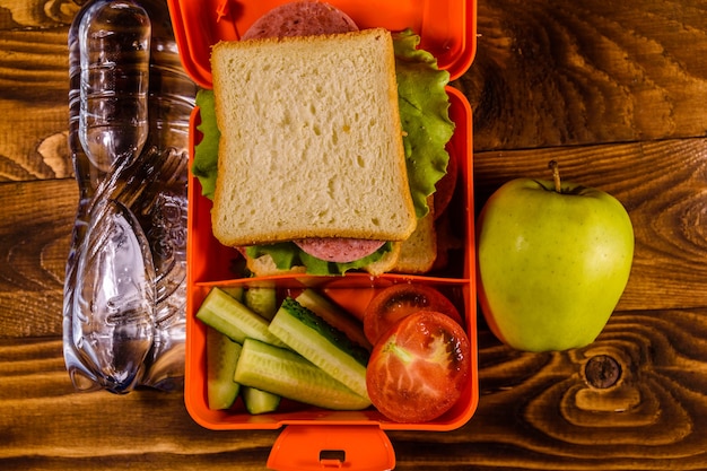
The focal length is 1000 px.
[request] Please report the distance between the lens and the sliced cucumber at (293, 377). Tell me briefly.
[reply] Looks like 54.9 cm.
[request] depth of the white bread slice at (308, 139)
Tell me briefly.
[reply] Estimated at 50.7 cm.
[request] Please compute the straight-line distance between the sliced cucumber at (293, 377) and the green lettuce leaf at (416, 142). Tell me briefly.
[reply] Looks like 14.5 cm.
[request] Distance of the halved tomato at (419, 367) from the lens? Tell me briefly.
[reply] Roughly 51.2 cm.
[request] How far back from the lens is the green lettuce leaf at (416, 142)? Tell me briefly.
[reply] Somewhere near 52.0 cm.
